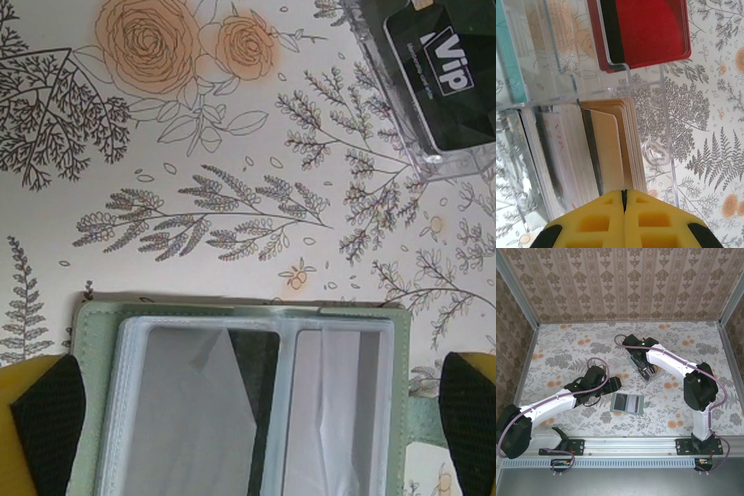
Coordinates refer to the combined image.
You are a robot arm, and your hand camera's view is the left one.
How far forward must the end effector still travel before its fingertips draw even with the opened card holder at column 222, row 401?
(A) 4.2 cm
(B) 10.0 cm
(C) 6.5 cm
C
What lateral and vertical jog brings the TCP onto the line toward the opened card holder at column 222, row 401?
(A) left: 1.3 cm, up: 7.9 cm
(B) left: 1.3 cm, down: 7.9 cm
B
